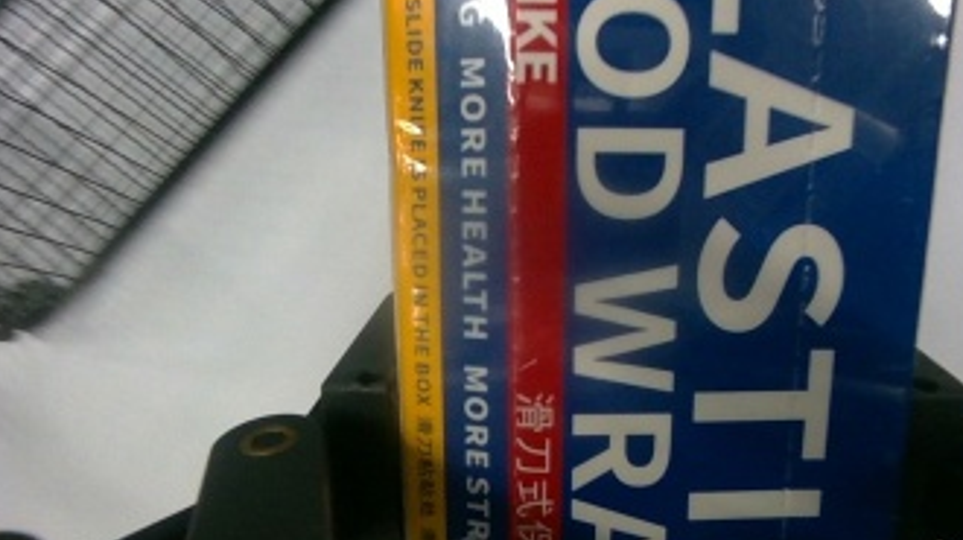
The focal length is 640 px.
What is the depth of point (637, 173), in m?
0.051
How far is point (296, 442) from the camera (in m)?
0.061
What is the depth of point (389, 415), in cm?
6.2
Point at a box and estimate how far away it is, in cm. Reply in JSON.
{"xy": [666, 103], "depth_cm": 5.0}
